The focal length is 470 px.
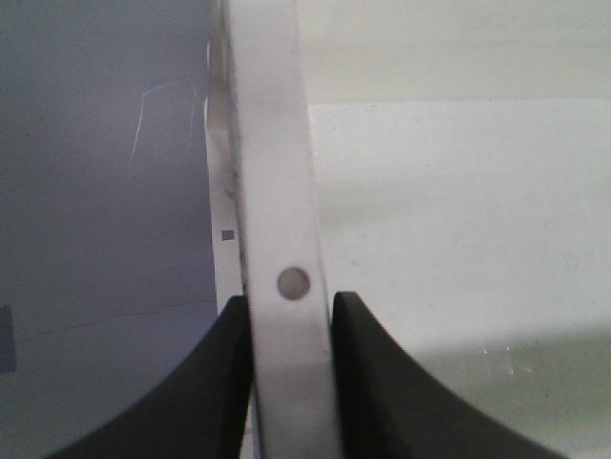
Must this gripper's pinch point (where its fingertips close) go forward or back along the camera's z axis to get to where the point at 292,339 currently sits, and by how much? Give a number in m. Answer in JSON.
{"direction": "back", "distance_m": 0.027}

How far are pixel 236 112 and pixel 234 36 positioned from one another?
0.055 feet

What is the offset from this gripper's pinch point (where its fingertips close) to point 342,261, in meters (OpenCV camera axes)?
(0.031, 0.005, 0.196)

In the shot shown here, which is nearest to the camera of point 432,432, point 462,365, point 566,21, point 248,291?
point 432,432

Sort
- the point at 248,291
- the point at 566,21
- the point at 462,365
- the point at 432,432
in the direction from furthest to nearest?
the point at 462,365
the point at 566,21
the point at 248,291
the point at 432,432

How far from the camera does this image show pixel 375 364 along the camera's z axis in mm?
86

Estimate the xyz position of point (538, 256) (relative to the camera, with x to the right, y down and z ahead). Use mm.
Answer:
(180, 35, 353)

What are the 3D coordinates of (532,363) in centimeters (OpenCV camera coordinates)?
(16.5, 10.8, 33.2)

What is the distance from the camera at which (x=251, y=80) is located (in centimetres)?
10.2

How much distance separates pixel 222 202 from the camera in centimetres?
34.3

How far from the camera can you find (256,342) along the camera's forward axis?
9.3 cm

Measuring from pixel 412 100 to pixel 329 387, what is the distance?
0.867 feet

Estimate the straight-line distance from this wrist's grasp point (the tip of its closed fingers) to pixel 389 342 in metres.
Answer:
0.033

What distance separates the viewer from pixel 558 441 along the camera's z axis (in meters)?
0.326

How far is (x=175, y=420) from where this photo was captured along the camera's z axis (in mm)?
68

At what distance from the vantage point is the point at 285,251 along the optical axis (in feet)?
0.310

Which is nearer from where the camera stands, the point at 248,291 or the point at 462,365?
the point at 248,291

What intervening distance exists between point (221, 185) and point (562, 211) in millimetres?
243

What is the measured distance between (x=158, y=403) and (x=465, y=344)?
0.292m

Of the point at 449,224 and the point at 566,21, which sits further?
the point at 449,224

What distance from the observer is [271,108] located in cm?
10.1

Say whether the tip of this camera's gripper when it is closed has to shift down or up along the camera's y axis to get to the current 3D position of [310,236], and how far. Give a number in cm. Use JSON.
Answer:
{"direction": "up", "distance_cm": 2.4}

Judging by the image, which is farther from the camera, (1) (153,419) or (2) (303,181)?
(2) (303,181)

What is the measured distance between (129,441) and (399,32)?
20.1cm

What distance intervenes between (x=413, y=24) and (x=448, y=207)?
16.9 centimetres

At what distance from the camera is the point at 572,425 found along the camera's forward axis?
1.080 feet

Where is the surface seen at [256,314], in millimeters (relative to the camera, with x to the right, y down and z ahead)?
(-8, 21, 93)
